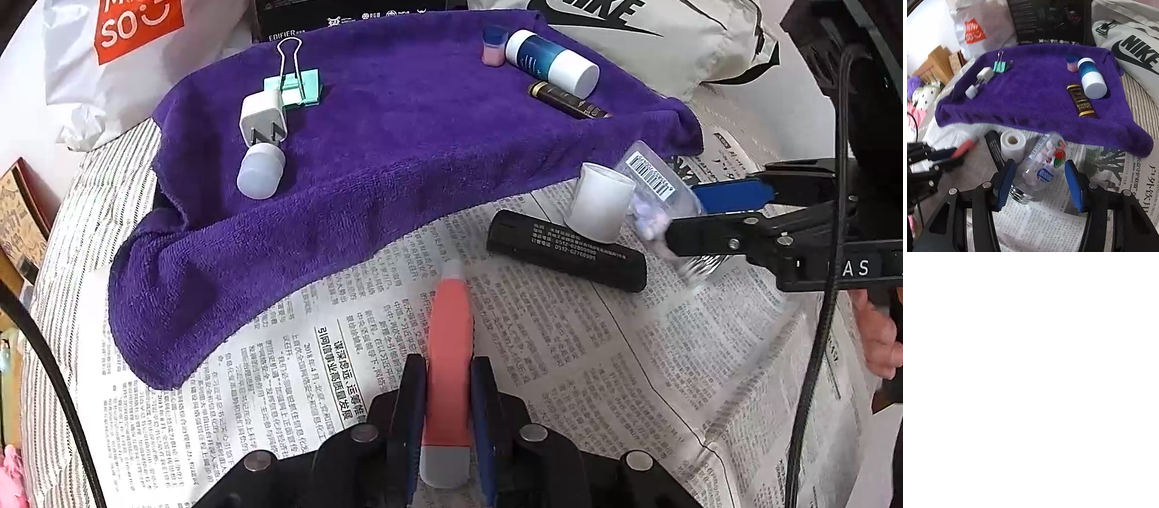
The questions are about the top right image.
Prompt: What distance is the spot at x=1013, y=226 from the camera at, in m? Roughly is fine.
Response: Looks like 0.10 m.

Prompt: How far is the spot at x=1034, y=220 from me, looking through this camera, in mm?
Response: Depth: 104 mm.

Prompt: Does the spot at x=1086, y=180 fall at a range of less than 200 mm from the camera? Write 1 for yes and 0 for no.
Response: 1

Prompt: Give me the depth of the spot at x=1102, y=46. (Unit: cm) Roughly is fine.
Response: Around 21 cm.

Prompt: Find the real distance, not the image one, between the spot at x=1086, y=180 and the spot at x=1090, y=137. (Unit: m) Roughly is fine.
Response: Just about 0.06 m.

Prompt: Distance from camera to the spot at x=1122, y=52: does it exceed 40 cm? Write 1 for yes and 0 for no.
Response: 0

